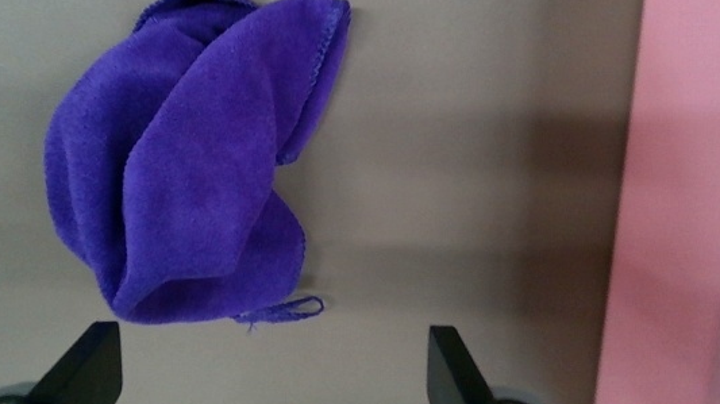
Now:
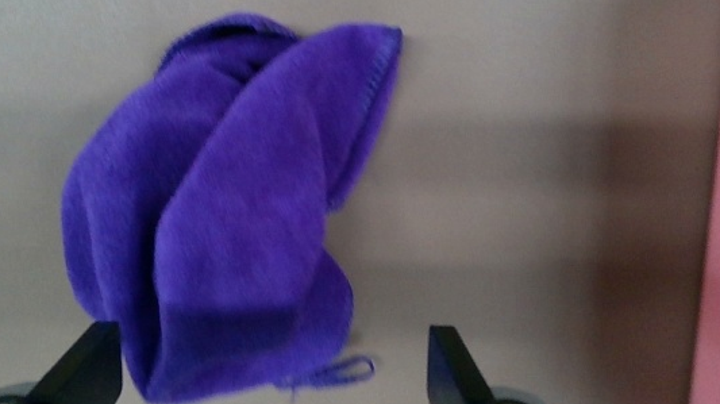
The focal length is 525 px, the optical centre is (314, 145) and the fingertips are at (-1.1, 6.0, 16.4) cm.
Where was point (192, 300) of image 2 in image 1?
[153, 226]
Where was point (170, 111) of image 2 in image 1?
[140, 66]
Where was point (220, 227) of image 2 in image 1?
[179, 166]
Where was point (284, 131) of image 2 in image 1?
[238, 87]
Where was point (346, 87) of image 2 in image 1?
[298, 52]
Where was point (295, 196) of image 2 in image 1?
[247, 144]
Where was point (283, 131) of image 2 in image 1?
[237, 87]
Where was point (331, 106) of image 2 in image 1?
[285, 68]
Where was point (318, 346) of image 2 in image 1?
[272, 284]
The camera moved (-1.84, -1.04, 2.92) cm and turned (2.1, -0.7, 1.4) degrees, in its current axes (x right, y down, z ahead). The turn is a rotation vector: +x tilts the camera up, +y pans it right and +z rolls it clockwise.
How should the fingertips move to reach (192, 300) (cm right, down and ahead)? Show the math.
In image 1: (153, 226)
Lens distortion: small
With the camera's turn undone = (153, 226) rotated by (-2.1, 0.7, -1.4) degrees = (161, 249)
Disparity in y = 249 - 300 = -51 px
Pixels from centre = 249 - 145 = 104 px
Depth = (focal length · move down - pixels from centre · move ahead) / disparity = (525 · (-1.04) - 104 · 2.92) / (-51) = (-546 - 303.68) / (-51) = -849.68 / (-51) = 16.7 cm
Right of the camera = (x - centre x) · depth / focal length = (192 - 314) · 16.7 / 525 = -3.9 cm
Down from the camera = (y - centre y) · depth / focal length = (300 - 145) · 16.7 / 525 = 4.9 cm
Offset = (right, down, depth) - fingertips = (-3.9, 4.9, 16.7) - (-1.1, 6.0, 16.4) = (-2.8, -1.1, 0.3) cm
Would the fingertips close on that exact spot? maybe
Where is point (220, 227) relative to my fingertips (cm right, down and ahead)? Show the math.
In image 1: (179, 166)
Lens distortion: small
With the camera's turn undone = (179, 166) rotated by (-2.1, 0.7, -1.4) degrees = (186, 188)
Disparity in y = 188 - 227 = -39 px
Pixels from centre = 188 - 145 = 43 px
Depth = (focal length · move down - pixels from centre · move ahead) / disparity = (525 · (-1.04) - 43 · 2.92) / (-39) = (-546 - 125.56) / (-39) = -671.56 / (-39) = 17.2 cm
Right of the camera = (x - centre x) · depth / focal length = (220 - 314) · 17.2 / 525 = -3.1 cm
Down from the camera = (y - centre y) · depth / focal length = (227 - 145) · 17.2 / 525 = 2.7 cm
Offset = (right, down, depth) - fingertips = (-3.1, 2.7, 17.2) - (-1.1, 6.0, 16.4) = (-2.0, -3.3, 0.8) cm
Would the fingertips close on that exact spot? no
